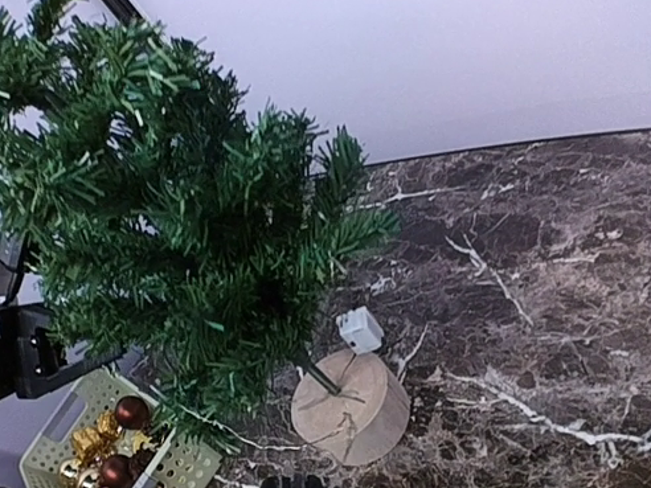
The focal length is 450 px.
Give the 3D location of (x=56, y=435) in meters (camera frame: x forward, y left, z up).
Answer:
(0.534, 0.387, -0.277)

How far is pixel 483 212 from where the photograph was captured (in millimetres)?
508

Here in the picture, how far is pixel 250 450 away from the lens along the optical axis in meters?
0.432

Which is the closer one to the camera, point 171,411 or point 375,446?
point 171,411

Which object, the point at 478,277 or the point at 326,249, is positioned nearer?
the point at 326,249

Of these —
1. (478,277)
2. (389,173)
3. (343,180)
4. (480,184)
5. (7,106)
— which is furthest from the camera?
(389,173)

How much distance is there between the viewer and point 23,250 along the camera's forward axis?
27.4 centimetres

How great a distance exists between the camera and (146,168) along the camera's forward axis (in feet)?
0.676

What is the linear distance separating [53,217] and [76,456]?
534 millimetres

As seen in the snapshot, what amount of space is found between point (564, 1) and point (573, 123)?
16.8 cm

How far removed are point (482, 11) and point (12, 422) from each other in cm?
90.6

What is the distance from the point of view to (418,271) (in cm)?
49.7

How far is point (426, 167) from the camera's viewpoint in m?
0.642

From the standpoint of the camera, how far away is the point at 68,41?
206mm

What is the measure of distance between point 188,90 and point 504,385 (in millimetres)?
318

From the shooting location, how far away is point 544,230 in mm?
436

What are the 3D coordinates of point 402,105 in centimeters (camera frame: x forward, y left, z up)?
(65.6, -11.8, 20.8)

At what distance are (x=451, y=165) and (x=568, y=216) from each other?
8.26 inches

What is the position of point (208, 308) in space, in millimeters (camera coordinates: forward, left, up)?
(203, 54, -30)

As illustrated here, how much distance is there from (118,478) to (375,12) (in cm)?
67.2

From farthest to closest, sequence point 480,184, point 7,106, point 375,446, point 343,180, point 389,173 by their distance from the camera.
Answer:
point 389,173, point 480,184, point 375,446, point 343,180, point 7,106

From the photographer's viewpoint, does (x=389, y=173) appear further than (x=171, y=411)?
Yes

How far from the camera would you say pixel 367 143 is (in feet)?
2.466
